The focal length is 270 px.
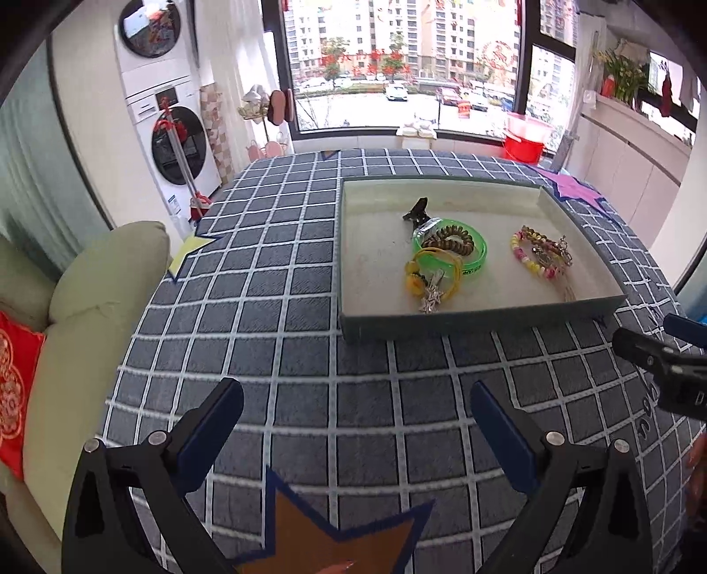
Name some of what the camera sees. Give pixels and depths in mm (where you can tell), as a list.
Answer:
- pink-and-yellow bead bracelet (537, 261)
- green bangle (480, 261)
- shallow green box (482, 319): 180 mm
- dark clip (418, 211): 265 mm
- grey checked cloth (309, 353): 199 mm
- brown coil hair tie (449, 241)

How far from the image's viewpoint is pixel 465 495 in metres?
0.13

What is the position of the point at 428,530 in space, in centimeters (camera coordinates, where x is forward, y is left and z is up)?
(11.4, -4.3, -13.5)

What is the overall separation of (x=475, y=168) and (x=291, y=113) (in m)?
1.60

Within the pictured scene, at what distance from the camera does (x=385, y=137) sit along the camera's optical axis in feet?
5.72

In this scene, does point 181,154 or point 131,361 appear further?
point 181,154

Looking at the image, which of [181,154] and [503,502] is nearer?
[503,502]

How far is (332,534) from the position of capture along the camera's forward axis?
0.384 ft

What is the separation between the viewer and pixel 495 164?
1.358ft

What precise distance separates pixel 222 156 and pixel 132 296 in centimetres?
159.8

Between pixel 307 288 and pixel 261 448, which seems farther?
pixel 307 288

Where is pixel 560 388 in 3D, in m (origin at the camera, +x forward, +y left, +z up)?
(0.160, -0.159, -0.068)

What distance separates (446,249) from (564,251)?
0.470 ft

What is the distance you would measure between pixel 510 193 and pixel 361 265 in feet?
0.79

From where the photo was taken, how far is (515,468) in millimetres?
62

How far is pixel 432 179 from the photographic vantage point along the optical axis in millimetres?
306

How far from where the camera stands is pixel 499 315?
0.18m

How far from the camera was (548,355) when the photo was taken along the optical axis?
18.0cm
